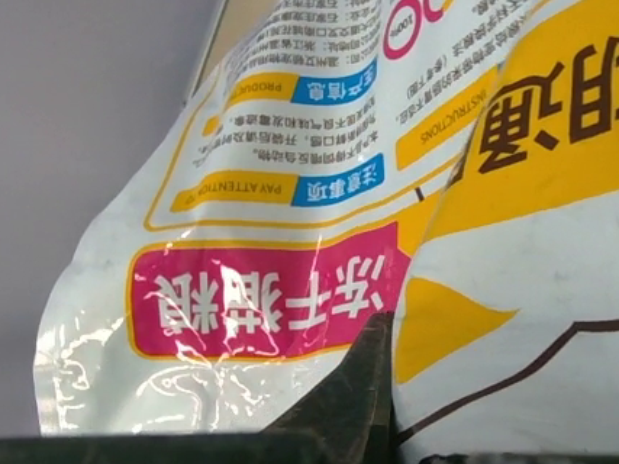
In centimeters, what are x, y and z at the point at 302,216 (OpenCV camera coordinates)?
(-0.1, -0.5, 20.0)

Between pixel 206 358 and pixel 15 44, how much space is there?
0.427m

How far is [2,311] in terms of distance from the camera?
0.681 metres

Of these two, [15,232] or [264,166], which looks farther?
[15,232]

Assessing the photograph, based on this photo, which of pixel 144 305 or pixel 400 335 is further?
pixel 144 305

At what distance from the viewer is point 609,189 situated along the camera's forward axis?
0.098 meters

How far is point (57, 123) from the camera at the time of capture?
1.921 feet

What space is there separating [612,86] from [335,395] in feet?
0.235

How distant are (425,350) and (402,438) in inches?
1.31

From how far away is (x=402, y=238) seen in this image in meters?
0.166

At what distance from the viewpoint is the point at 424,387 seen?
9.6 centimetres

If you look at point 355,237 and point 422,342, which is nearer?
point 422,342

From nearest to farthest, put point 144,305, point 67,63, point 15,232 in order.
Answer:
1. point 144,305
2. point 67,63
3. point 15,232

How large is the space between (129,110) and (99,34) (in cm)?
8.0

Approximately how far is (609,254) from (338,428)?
5.0cm

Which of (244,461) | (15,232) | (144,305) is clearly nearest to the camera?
(244,461)

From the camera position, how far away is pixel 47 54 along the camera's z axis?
0.543 meters

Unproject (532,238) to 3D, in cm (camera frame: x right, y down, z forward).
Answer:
(3.9, 0.1, 10.7)

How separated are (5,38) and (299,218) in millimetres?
415

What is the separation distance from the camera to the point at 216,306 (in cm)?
19.3

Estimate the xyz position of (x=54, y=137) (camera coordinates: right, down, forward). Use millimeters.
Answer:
(-219, -82, 591)

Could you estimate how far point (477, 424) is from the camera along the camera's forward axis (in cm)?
8.2

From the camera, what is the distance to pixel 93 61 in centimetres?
56.8
